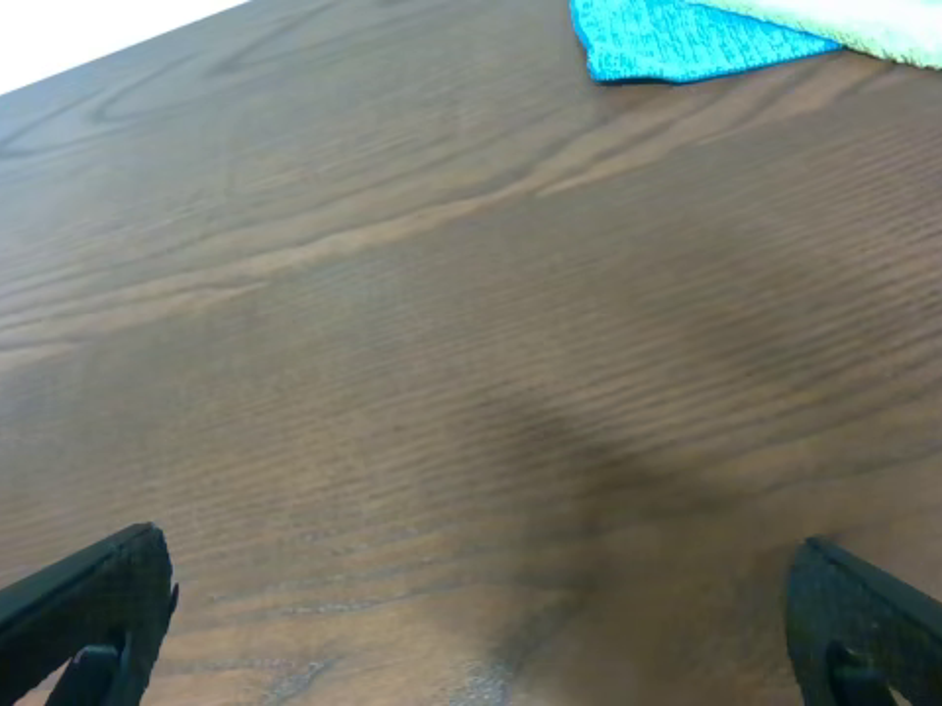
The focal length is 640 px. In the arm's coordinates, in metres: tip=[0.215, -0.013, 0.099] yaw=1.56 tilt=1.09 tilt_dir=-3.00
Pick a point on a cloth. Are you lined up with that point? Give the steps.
Cloth: pixel (670, 40)
Where the gripper would land if lowered vertically: (585, 694)
Gap right in the picture ≈ 0.076 m
Gap up in the picture ≈ 0.299 m
Picture right, in the arm's axes = (cos(yaw), sin(yaw)) = (cos(1.56), sin(1.56)) = (0.011, 1.000)
Picture up, in the arm's axes = (-sin(yaw), cos(yaw)) = (-1.000, 0.011)
Move = gap right × picture right + gap up × picture up = 0.076 × (0.011, 1.000) + 0.299 × (-1.000, 0.011) = (-0.298, 0.079) m
New position = tip + move = (0.215, -0.013) + (-0.298, 0.079) = (-0.083, 0.066) m
Length of the move = √((-0.298)² + 0.079²) = 0.308 m
Lined up (within 0.02 m)? 0.308 ≥ 0.02, so no
